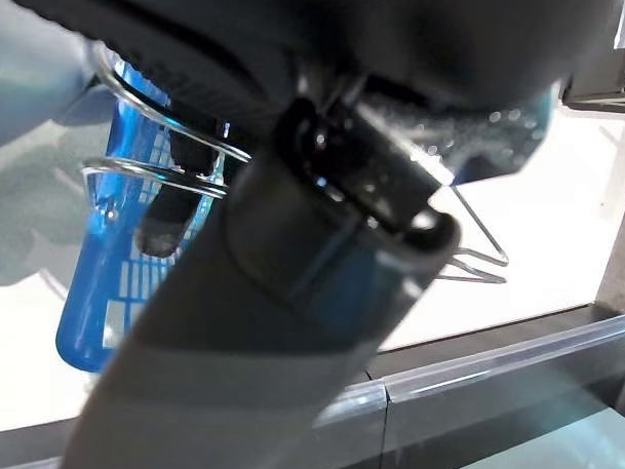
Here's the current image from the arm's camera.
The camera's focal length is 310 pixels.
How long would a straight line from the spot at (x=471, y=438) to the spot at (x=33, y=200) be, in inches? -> Approximately 39.5 in.
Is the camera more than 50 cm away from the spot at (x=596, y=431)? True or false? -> True.
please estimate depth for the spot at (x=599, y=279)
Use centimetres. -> Approximately 95.5 cm.
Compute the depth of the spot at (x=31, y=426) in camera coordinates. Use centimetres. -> Approximately 53.7 cm.
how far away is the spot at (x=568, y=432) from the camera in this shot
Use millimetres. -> Approximately 839 mm.
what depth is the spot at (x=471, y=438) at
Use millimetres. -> Approximately 728 mm.
